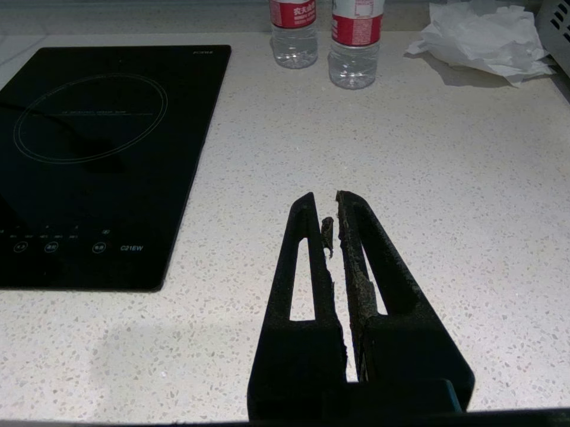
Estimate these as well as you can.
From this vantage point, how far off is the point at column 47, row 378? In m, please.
Approx. 0.291 m.
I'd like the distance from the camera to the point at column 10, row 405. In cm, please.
Approx. 28.2 cm.
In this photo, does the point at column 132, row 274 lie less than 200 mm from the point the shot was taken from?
No.
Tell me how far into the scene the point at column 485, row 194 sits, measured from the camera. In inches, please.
Approx. 14.9 in.
